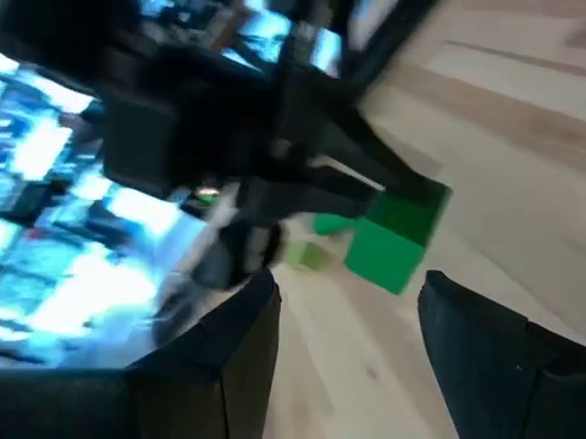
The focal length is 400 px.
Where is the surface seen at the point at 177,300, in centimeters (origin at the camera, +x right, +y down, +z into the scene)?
(-19.8, 14.0, 68.7)

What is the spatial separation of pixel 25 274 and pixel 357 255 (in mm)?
4491

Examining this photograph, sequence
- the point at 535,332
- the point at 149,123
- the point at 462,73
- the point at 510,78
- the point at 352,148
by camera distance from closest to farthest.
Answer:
the point at 535,332 < the point at 149,123 < the point at 352,148 < the point at 510,78 < the point at 462,73

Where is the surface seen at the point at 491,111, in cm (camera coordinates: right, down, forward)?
(19.7, -10.8, 38.3)

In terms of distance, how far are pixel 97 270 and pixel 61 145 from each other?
126.4 cm

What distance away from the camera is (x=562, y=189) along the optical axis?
29.7 cm

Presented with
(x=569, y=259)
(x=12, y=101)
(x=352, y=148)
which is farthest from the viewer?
(x=12, y=101)

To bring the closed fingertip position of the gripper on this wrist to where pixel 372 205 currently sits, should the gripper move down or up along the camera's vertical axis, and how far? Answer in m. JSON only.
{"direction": "up", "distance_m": 0.026}

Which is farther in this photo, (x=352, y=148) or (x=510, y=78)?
(x=510, y=78)

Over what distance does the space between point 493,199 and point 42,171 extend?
4401 mm

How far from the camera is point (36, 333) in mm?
3895

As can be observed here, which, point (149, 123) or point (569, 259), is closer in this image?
point (149, 123)

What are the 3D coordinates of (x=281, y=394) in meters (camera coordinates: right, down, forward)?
(-0.012, 0.193, 0.433)

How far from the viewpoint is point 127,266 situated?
3.97 metres

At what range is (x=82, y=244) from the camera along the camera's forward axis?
401.1 cm

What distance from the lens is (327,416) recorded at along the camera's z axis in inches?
14.64

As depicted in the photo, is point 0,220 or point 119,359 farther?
point 0,220

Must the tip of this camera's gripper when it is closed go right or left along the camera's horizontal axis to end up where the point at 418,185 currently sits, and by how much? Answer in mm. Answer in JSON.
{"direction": "right", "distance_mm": 43}

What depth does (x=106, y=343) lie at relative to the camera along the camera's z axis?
3.43m

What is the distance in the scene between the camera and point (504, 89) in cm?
38.2

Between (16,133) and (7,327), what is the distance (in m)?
1.81

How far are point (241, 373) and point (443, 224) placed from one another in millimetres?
337

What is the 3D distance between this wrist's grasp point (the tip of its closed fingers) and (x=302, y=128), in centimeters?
9.6

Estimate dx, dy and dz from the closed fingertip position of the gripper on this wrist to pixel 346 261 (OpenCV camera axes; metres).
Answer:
(0.009, -0.001, 0.069)

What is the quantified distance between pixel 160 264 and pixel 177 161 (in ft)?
10.86

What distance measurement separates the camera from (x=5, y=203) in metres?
3.77

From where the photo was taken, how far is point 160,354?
0.209 ft
